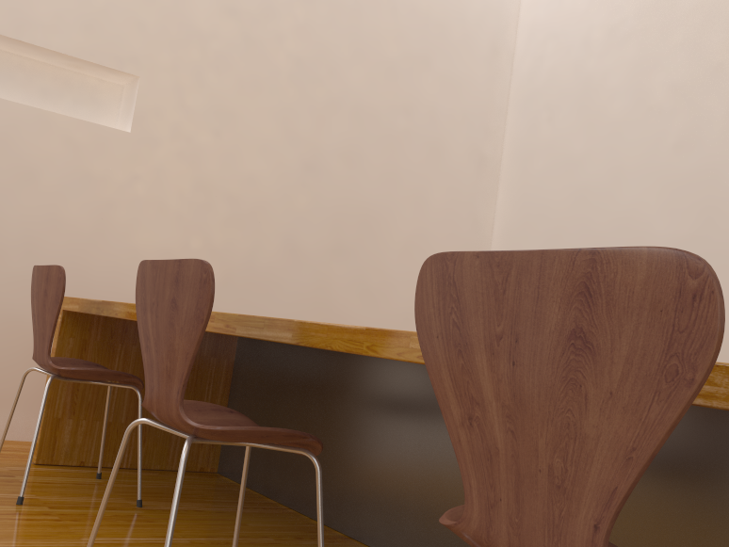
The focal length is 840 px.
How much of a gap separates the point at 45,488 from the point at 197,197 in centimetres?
164

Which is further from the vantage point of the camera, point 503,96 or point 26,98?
point 503,96

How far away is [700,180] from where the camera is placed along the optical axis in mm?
3884

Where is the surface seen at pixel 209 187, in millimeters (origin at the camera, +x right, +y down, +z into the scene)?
(-730, -404, 3891)

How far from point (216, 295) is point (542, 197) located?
75.3 inches

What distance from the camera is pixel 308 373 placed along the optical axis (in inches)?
115

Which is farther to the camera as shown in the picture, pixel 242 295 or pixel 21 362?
pixel 242 295

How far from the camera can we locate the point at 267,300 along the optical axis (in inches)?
160

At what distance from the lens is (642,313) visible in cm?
73

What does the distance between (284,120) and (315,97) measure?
23 centimetres

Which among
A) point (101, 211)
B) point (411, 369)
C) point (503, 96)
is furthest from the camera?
point (503, 96)

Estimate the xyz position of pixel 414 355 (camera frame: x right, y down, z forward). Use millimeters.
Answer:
(79, 129, 1324)

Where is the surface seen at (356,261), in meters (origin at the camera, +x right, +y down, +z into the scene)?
(-0.04, -0.06, 4.37)

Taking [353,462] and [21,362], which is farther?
[21,362]

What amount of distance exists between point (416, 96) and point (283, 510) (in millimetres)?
2572

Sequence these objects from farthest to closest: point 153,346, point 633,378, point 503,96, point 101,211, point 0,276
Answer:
point 503,96 → point 101,211 → point 0,276 → point 153,346 → point 633,378

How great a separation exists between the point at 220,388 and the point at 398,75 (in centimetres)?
208

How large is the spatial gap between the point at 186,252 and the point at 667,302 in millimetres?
3292

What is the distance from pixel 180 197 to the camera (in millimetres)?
3806

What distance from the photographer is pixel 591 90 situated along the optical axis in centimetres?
450

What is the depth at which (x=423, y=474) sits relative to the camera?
7.73ft

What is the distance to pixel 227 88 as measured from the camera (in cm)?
394

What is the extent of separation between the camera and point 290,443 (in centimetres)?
176
